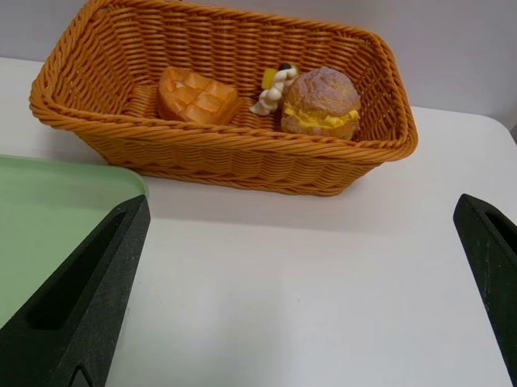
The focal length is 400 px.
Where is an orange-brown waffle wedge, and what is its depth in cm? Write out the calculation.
Location: (197, 101)
Endpoints: (157, 92), (239, 100)
Apparent size = sqrt((239 - 157)^2 + (100 - 92)^2) = 82 px
True size ≈ 7.6 cm
Depth = focal length * true size / apparent size = 400 * 7.6 / 82 = 37.1 cm
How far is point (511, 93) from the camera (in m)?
0.493
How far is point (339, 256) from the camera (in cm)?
34.6
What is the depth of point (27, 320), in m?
0.081
